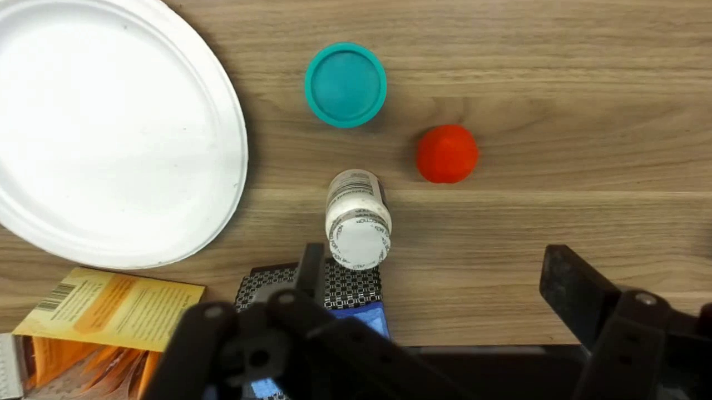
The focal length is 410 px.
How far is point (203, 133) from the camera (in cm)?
30.8
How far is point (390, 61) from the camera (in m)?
0.29
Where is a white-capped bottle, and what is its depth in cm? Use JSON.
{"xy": [359, 222], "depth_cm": 25.1}
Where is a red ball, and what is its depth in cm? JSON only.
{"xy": [446, 153], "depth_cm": 28.2}
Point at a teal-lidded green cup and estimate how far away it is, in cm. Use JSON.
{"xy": [345, 84], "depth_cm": 25.1}
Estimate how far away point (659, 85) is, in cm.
30.9
